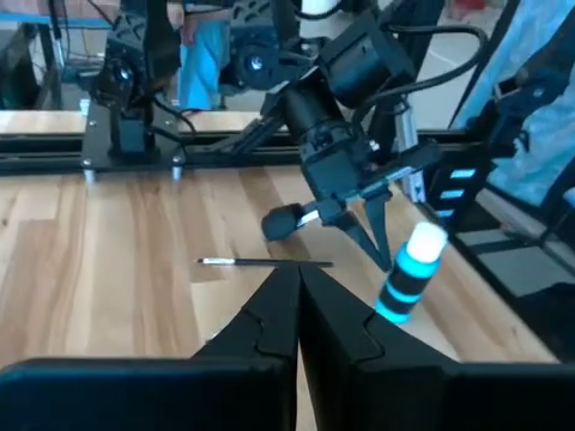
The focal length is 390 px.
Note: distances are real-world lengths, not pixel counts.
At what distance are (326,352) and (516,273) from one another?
80.64 inches

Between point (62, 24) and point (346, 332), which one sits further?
point (62, 24)

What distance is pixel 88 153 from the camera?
464mm

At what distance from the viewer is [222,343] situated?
0.062 m

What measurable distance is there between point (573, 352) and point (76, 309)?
457mm

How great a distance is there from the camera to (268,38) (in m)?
0.356

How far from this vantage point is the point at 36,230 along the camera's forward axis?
1.263 ft

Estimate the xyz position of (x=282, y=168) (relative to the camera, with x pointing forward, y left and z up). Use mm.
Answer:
(565, 9, 68)

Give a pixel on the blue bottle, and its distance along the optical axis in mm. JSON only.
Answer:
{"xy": [412, 274], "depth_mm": 333}

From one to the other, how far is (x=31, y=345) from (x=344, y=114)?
344mm

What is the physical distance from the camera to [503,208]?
2248 millimetres

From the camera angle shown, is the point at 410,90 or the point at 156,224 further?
the point at 156,224

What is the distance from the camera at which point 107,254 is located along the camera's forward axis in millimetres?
377

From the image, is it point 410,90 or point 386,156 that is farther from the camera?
point 386,156

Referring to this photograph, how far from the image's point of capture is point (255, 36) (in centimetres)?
35.7

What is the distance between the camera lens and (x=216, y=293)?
14.23 inches

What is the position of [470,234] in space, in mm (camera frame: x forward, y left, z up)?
(2009, -915, -94)

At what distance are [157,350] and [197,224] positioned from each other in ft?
0.533
